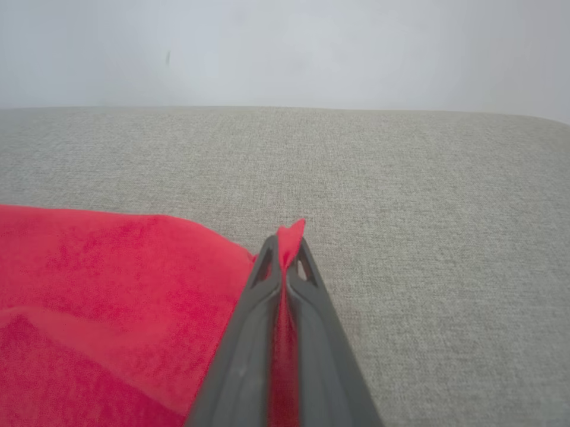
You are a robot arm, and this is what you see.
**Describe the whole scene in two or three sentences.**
A dark gripper reaches in from the bottom of the view, with a bit of bright red fabric at its tips. More of the red fabric is spread over the lower left of a grey textured surface. Behind the surface is a plain pale wall.

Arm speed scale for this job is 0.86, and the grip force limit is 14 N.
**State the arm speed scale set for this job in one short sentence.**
The arm speed scale is 0.86.

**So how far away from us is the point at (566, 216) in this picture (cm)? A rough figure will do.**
16 cm.

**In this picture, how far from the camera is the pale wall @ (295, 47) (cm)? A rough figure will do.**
38 cm.

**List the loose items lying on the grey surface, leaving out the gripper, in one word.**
Cloth

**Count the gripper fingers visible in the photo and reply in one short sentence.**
There are two gripper fingers visible.

